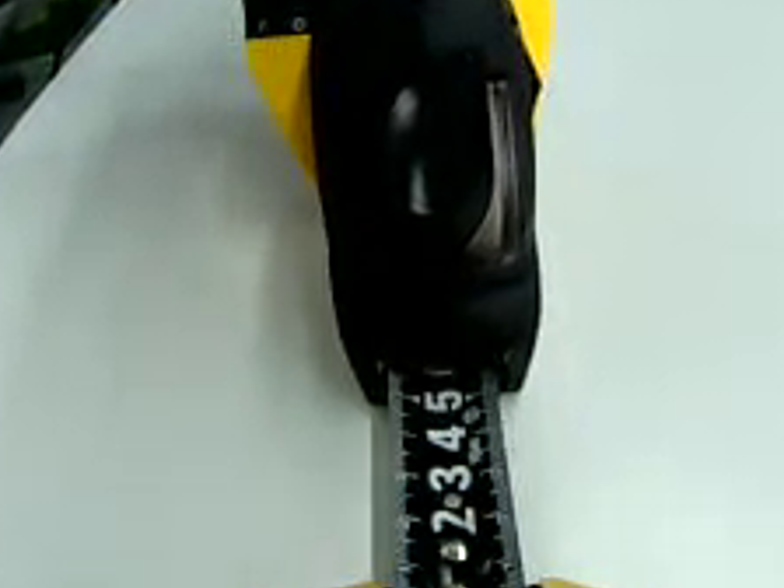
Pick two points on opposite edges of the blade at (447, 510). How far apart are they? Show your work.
True size ≈ 2.1 cm
Edges: (399, 511), (511, 509)
Apparent size = √((511 − 399)² + (511 − 509)²) = 112 px
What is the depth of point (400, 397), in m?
0.160
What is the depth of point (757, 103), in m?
0.296
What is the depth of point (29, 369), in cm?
18.9
